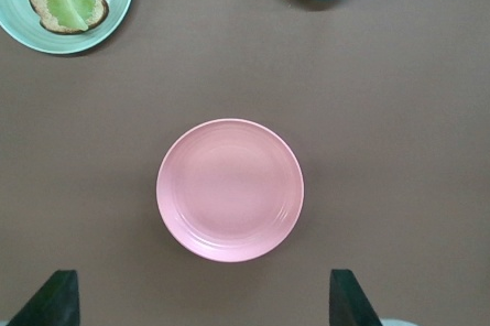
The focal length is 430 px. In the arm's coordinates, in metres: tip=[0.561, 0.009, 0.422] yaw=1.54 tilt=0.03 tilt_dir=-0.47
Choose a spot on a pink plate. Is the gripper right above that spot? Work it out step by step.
Pink plate: pixel (230, 189)
Going straight down, the gripper lands at: (229, 127)
Offset right in the picture ≈ 0.000 m
Offset up in the picture ≈ -0.089 m
Picture right, in the arm's axes = (cos(yaw), sin(yaw)) = (cos(1.54), sin(1.54)) = (0.031, 1.000)
Picture up, in the arm's axes = (-sin(yaw), cos(yaw)) = (-1.000, 0.031)
Move = offset right · picture right + offset up · picture up = 0.000 · (0.031, 1.000) + (-0.089) · (-1.000, 0.031) = (0.089, -0.003) m
Target = tip + move = (0.561, 0.009) + (0.089, -0.003) = (0.650, 0.006) m
Distance to move = √(0.089² + (-0.003)²) = 0.089 m
Lined up (within 0.02 m)? 0.089 ≥ 0.02, so no
